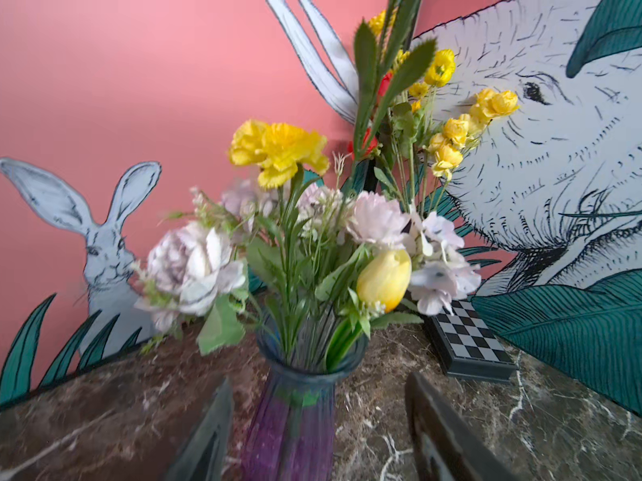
Need depth of the yellow tulip located at x=384, y=283 from the camera. Answer in inches. Format: JSON
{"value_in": 7.2}
What's the depth of point x=531, y=316 in this frame? Answer in inches. Format: JSON
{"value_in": 25.6}
For the purple vase located at x=291, y=419 and the yellow carnation located at x=277, y=151, how much farther from the camera is the first? Answer in inches. Format: JSON
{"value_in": 3.2}
Is point x=89, y=382 less than 22 inches out from the lens? Format: JSON
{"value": true}
Depth to point x=221, y=232, please. Answer in inches. Format: JSON
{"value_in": 7.3}
Can you tell how far point x=576, y=279 is from the camera? Answer in inches. Format: JSON
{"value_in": 22.8}
What's the camera depth reading for point x=362, y=342? Answer in inches. Format: JSON
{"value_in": 9.2}
Not the pixel distance, the real one: how far is the yellow carnation located at x=277, y=151 from the purple vase located at x=291, y=419? Answer in inches. Format: JSON
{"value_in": 8.8}
